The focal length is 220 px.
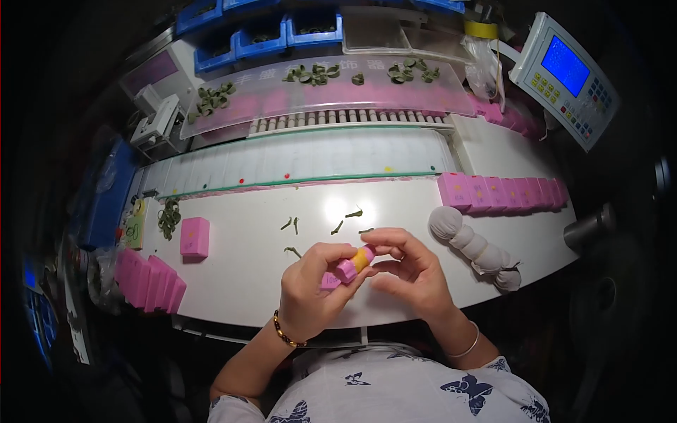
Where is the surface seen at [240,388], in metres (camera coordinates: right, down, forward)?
(-0.146, 0.257, 0.210)

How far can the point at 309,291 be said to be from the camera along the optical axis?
0.19 metres

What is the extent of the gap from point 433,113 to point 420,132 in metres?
0.08

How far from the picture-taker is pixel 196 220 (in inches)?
13.60

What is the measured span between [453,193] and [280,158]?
338 millimetres

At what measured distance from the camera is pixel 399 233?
228 millimetres

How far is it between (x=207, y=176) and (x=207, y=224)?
116 mm

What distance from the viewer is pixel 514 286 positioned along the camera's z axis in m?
0.29

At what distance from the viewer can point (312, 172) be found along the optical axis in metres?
0.40

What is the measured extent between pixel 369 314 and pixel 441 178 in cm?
27.8

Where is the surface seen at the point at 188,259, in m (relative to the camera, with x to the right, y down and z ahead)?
(-0.312, 0.096, 0.353)

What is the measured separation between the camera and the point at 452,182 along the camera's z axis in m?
0.36

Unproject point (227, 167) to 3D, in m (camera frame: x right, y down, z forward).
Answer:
(-0.243, -0.095, 0.409)

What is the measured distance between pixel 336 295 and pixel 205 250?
29.0 cm

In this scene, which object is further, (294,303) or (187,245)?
(187,245)

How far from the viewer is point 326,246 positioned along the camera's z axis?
0.21 meters

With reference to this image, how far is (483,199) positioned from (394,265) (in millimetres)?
240

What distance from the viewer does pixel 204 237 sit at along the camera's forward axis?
35.1cm

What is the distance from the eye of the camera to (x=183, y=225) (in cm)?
34.2
